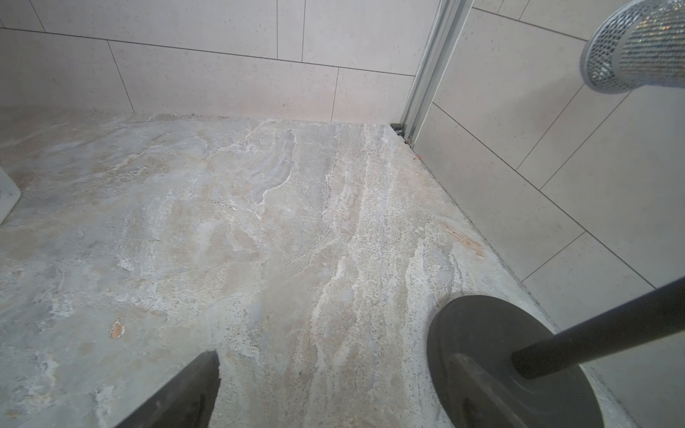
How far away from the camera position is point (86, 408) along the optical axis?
0.432 ft

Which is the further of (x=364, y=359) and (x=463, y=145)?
(x=463, y=145)

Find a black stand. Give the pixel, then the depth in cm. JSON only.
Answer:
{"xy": [493, 355], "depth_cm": 16.8}

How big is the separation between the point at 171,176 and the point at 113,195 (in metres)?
0.053

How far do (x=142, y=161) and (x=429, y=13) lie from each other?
45.1 cm

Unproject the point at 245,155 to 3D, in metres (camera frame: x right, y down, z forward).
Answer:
(-0.113, -0.087, 0.314)

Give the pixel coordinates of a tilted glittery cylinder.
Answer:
(637, 47)

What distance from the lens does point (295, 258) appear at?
0.219 m

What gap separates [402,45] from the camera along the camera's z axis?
390 mm

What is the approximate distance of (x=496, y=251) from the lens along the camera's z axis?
0.300m

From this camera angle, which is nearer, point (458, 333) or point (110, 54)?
point (458, 333)

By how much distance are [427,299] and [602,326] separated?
10.6 cm

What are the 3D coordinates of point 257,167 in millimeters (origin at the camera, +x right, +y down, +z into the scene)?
(-93, -70, 302)

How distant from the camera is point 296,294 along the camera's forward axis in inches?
7.73

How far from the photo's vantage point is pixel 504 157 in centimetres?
29.3

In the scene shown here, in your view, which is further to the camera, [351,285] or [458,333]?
[351,285]

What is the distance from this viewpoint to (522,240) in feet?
0.885

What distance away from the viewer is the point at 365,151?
14.60 inches

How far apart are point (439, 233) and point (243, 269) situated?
21.0cm
